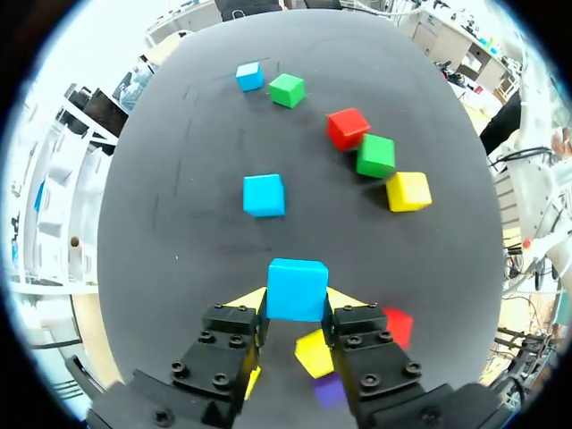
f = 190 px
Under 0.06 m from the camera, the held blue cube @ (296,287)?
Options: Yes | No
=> No
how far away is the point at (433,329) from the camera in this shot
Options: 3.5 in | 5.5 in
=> 5.5 in
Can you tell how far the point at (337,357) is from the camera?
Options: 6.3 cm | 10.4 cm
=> 6.3 cm
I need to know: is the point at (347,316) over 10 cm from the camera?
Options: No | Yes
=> No
